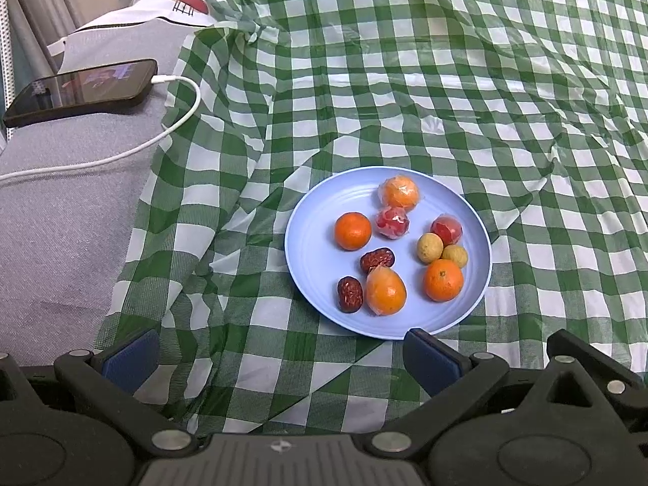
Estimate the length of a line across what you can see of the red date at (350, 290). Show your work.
Physical span ≈ 3.1 cm
Edges: (350, 276), (350, 312)
Span in the image = 312 - 276 = 36 px
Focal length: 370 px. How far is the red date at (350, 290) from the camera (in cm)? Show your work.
Distance = focal length · physical span / span in the image = 370 · 3.1 / 36 = 31.9 cm
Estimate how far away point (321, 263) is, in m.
0.35
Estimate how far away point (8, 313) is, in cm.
18.6
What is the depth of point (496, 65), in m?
0.51
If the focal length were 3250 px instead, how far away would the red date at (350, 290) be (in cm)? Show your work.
Distance = focal length · physical span / span in the image = 3250 · 3.1 / 36 = 279.9 cm
